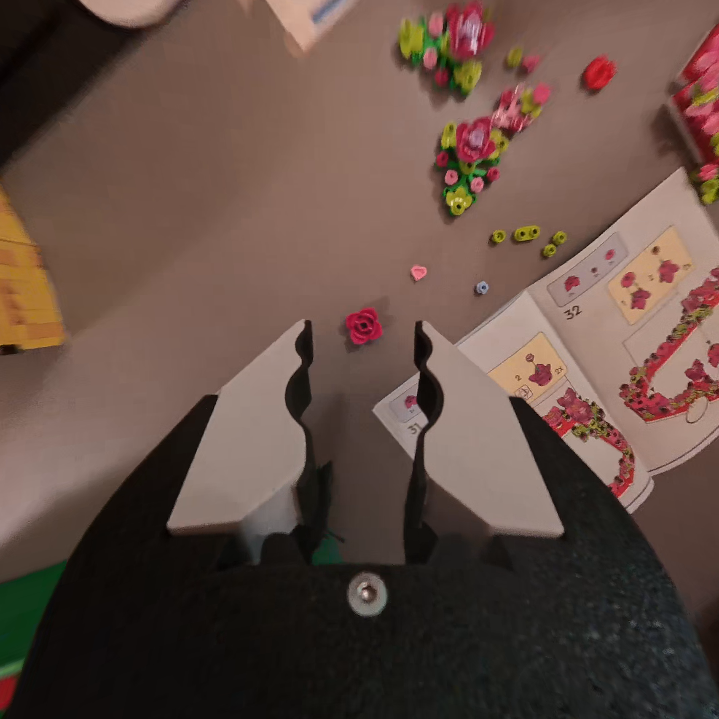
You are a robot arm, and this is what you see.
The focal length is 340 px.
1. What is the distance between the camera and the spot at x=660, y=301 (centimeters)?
22.1
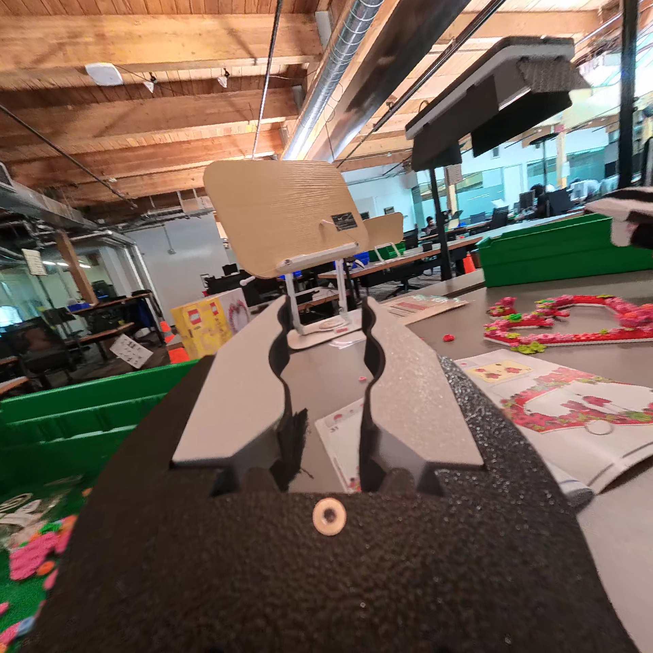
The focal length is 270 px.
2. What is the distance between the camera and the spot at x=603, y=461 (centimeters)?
16.6
